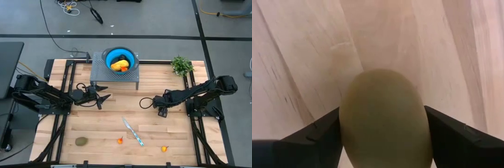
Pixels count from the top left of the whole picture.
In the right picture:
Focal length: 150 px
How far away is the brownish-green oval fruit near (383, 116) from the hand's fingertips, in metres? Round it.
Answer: 0.04 metres away.
